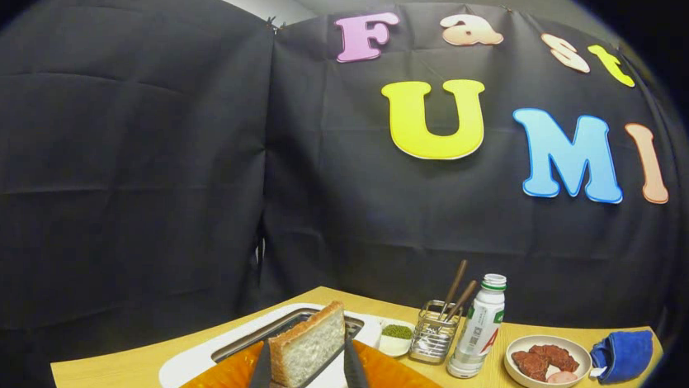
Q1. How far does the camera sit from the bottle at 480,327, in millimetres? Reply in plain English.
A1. Approximately 331 millimeters.

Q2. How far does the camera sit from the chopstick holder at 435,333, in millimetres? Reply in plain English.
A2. Approximately 408 millimeters.

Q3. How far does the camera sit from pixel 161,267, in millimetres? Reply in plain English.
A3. Approximately 676 millimeters.

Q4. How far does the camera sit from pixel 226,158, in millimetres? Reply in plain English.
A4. Approximately 922 millimeters.

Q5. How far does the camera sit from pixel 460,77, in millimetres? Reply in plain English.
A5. Approximately 774 millimeters.

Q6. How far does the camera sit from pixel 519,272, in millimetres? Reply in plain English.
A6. Approximately 599 millimeters.

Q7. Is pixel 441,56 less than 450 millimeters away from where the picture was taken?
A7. no

